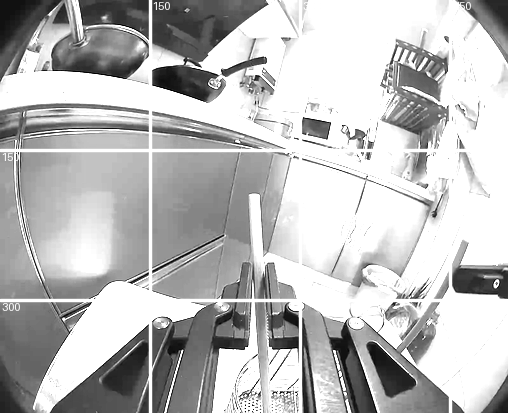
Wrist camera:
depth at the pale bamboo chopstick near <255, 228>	13.3 centimetres
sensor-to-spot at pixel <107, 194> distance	25.0 centimetres
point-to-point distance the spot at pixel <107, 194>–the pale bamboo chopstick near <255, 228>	27.5 centimetres
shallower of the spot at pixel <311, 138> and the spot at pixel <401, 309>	the spot at pixel <401, 309>
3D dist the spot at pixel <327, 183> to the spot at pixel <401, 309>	83.3 centimetres
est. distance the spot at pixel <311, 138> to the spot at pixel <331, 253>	95.5 centimetres
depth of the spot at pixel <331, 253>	113.1 centimetres
